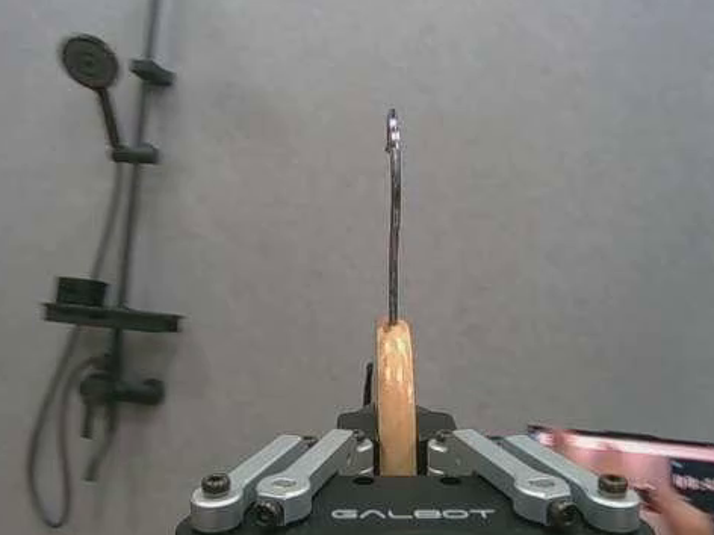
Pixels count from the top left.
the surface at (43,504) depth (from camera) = 1334 millimetres
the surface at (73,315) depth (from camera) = 1217 millimetres
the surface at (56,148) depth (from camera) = 1398 millimetres
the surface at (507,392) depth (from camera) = 1184 millimetres
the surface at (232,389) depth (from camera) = 1282 millimetres
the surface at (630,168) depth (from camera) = 1176 millimetres
